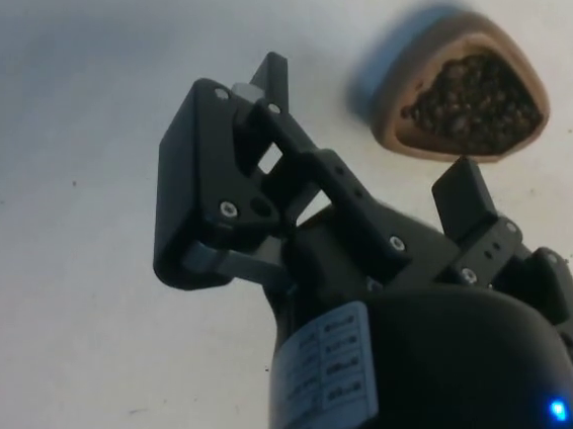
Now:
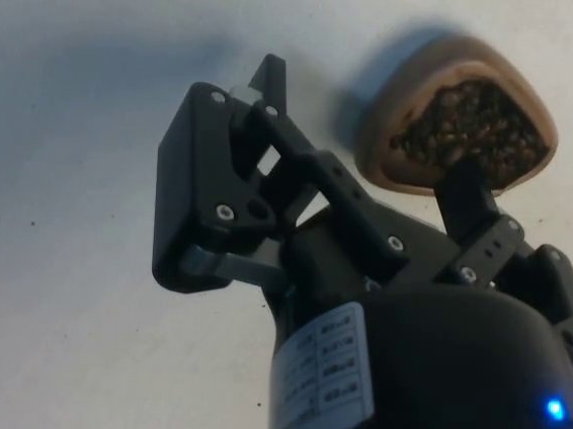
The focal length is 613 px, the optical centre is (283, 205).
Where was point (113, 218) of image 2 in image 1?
[144, 181]
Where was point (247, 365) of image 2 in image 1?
[257, 331]
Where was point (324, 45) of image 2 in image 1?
[345, 19]
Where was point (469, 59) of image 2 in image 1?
[475, 32]
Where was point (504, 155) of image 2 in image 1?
[502, 125]
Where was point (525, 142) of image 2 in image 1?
[521, 112]
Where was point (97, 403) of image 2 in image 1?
[114, 368]
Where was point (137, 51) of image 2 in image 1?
[178, 21]
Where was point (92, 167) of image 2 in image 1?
[129, 132]
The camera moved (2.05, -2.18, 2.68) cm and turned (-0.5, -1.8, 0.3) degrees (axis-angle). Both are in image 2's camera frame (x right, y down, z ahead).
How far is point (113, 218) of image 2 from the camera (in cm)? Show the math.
In image 1: (144, 181)
Lens distortion: small
Without the rotation = (144, 181) rotated by (0.5, 1.8, -0.3) degrees = (164, 176)
Shift in x = 164 − 113 = 51 px
Pixels from centre = 164 − 283 = -119 px
Depth = (focal length × move right − pixels from centre × move ahead) ÷ shift = (613 × 2.05 − (-119) × 2.68) ÷ 51 = (1256.65 − (-318.92)) ÷ 51 = 1575.57 ÷ 51 = 30.9 cm
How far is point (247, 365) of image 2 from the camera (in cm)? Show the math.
In image 1: (257, 331)
Lens distortion: small
Without the rotation = (257, 331) rotated by (0.5, 1.8, -0.3) degrees = (277, 325)
Shift in y = 325 − 365 = -40 px
Pixels from centre = 325 − 205 = 120 px
Depth = (focal length × move down − pixels from centre × move ahead) ÷ shift = (613 × (-2.18) − 120 × 2.68) ÷ (-40) = (-1336.34 − 321.6) ÷ (-40) = -1657.94 ÷ (-40) = 41.4 cm
